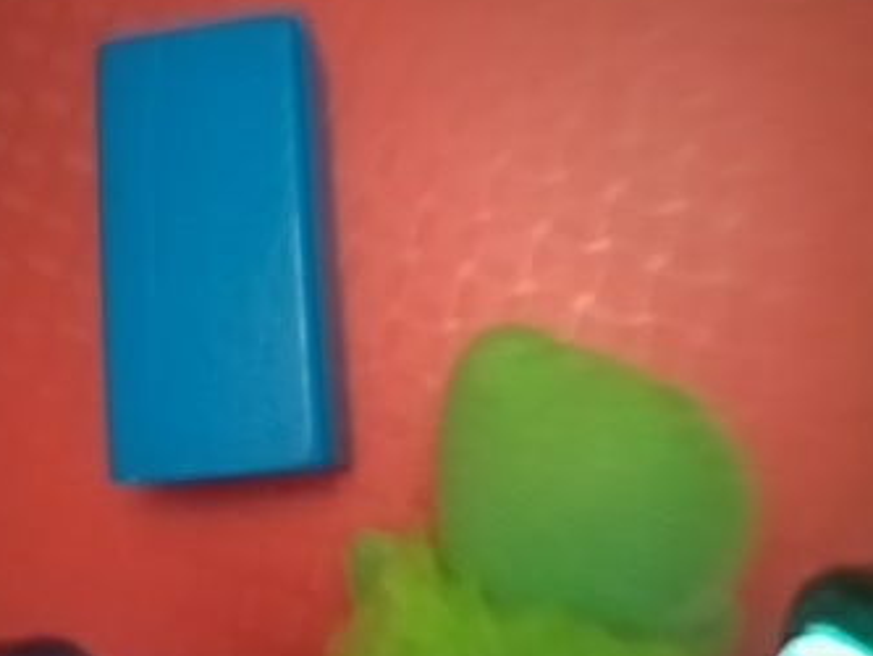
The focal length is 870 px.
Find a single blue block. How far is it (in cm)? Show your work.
Location: (216, 247)
Endpoints: (206, 24), (226, 478)
Span in pixels = sqrt((226 - 206)^2 + (478 - 24)^2) = 454 px
Physical span: about 6.0 cm
Distance from the camera = focal length * physical span / span in pixels = 870 * 6.0 / 454 = 11.5 cm
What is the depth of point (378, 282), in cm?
12.0
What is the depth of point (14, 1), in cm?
12.8
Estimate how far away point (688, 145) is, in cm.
12.0
